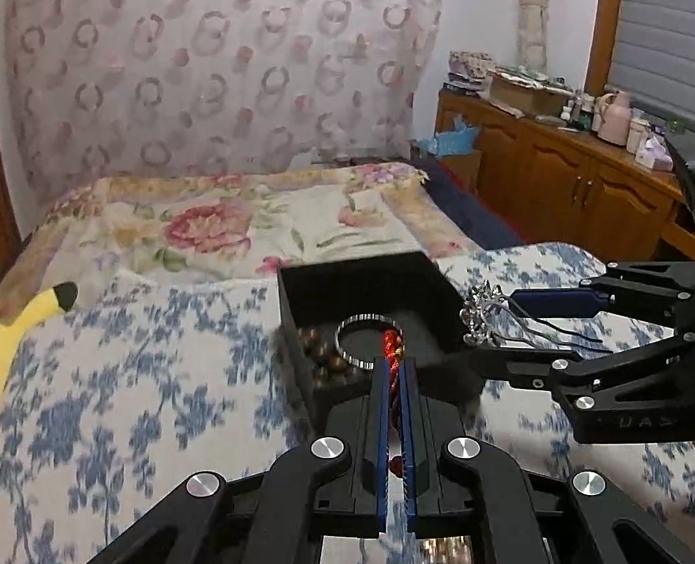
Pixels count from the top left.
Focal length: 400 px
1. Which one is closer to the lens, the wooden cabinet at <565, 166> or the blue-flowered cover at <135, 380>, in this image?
blue-flowered cover
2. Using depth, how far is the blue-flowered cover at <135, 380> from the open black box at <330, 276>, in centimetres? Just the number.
18.3
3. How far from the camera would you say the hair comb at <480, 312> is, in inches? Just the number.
8.4
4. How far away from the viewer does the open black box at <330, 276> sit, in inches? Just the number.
13.0
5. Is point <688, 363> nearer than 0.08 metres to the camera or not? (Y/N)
N
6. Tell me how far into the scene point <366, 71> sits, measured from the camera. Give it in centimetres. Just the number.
192.2
